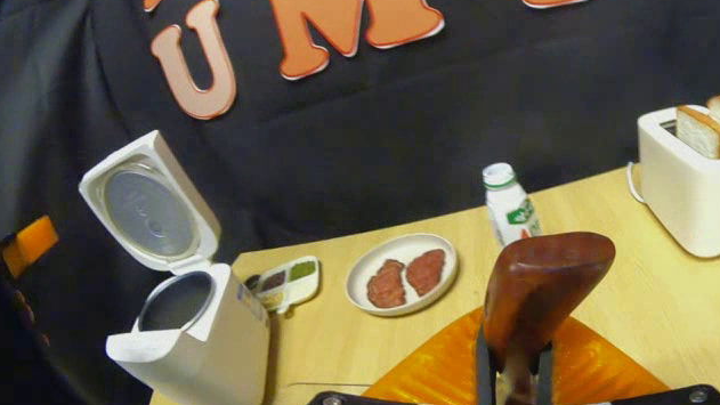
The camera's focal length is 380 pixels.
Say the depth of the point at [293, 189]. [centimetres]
96.4 cm
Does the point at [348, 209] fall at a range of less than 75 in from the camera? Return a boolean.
true
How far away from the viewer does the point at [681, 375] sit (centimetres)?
22.3 cm
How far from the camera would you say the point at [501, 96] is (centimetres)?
64.4 cm
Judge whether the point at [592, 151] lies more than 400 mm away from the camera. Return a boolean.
true
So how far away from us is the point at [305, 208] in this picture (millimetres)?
991 mm
